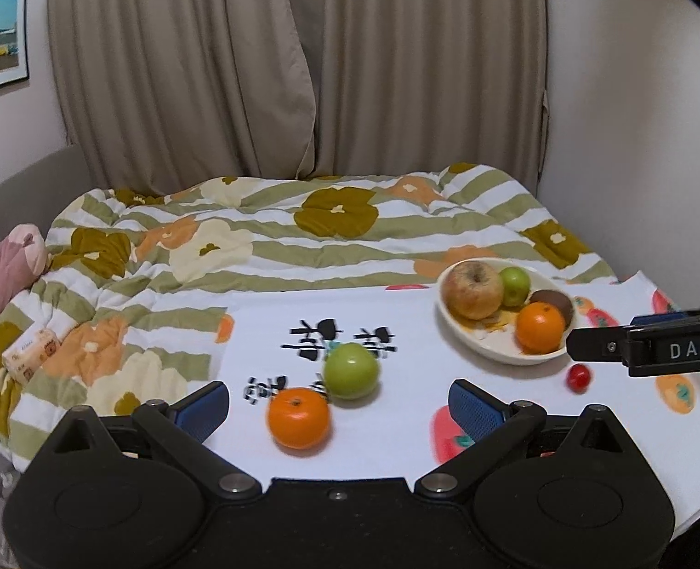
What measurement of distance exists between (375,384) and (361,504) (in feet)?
0.920

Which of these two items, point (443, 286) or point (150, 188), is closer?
point (443, 286)

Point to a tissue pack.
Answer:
[31,353]

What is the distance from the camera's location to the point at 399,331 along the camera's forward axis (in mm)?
412

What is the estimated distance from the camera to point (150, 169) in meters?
1.310

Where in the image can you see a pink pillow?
(8, 267)

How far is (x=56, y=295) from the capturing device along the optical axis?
0.673 m

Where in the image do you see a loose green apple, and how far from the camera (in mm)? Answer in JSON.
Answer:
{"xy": [351, 370], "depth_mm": 311}

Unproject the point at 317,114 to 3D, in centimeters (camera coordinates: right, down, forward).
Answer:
(-11.9, -65.9, 121.0)

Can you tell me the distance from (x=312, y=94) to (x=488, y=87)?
2.543 feet

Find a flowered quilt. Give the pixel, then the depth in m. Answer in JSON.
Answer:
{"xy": [251, 244], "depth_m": 0.916}

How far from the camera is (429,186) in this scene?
1.270m

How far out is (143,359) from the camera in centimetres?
61.6

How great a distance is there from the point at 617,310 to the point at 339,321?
0.447 m

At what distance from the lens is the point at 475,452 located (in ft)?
0.229

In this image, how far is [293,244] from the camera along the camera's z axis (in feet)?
3.064

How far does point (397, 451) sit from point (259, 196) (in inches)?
43.04

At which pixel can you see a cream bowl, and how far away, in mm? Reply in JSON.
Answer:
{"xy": [490, 348], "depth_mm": 337}

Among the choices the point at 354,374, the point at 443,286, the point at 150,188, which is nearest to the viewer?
the point at 354,374

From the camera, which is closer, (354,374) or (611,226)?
(354,374)

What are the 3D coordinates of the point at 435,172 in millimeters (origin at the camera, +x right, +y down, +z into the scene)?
(367, -486, 1394)

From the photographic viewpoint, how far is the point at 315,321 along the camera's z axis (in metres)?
0.430

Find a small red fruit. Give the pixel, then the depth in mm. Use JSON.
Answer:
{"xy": [578, 378], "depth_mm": 311}
